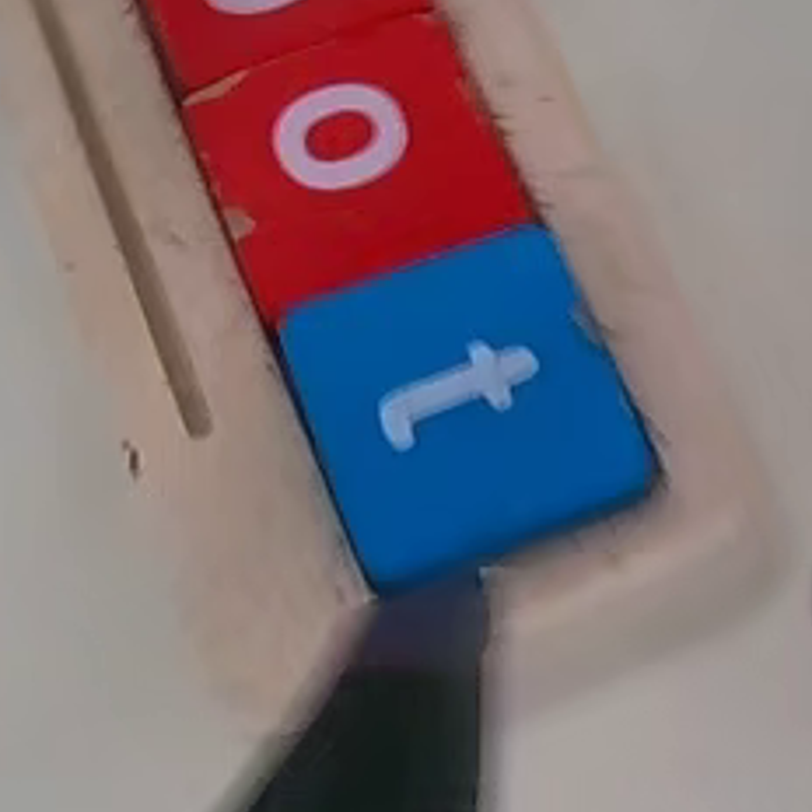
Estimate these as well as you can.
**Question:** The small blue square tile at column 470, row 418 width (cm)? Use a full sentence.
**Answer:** The physical width of the small blue square tile at column 470, row 418 comes out to 2.9 cm.

